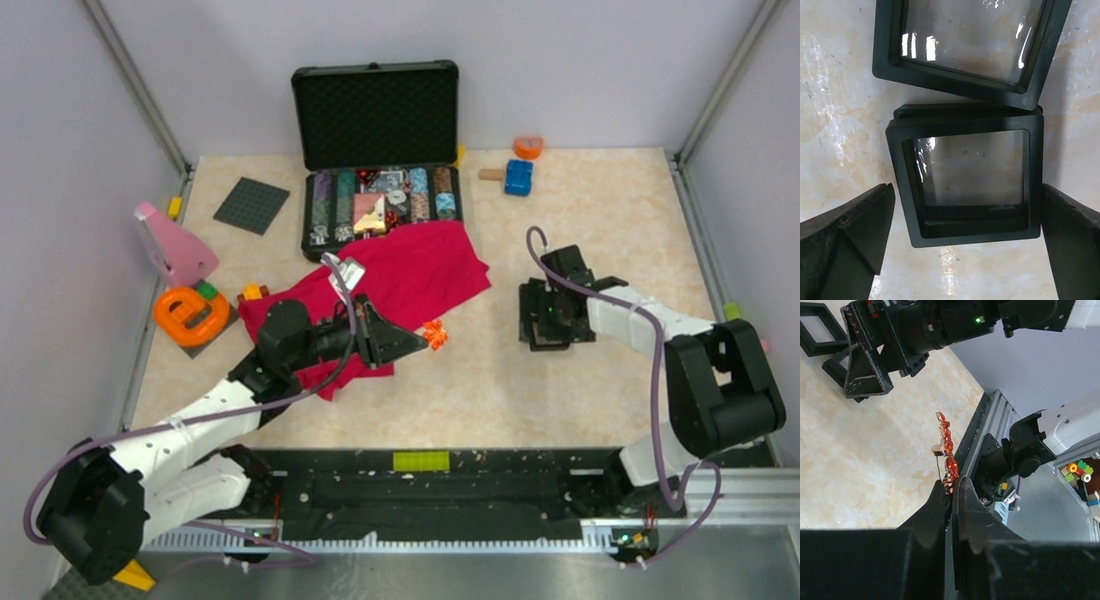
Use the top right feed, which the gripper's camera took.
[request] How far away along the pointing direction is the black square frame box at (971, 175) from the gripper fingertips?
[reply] Approximately 0.007m.
